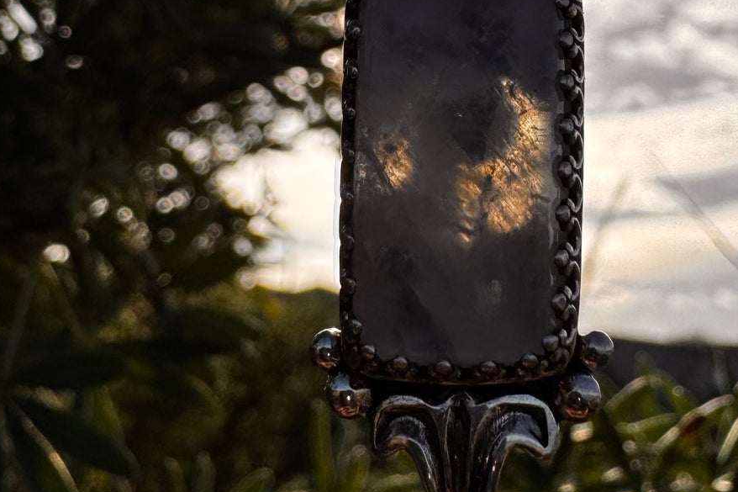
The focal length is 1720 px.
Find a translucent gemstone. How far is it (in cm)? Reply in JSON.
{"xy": [458, 154], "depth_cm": 11.6}
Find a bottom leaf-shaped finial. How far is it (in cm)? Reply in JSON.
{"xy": [463, 449], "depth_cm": 11.2}
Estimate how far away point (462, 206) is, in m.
0.12
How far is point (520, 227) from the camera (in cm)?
11.5
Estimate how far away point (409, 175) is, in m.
0.12
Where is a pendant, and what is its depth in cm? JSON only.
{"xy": [461, 126], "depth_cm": 11.7}
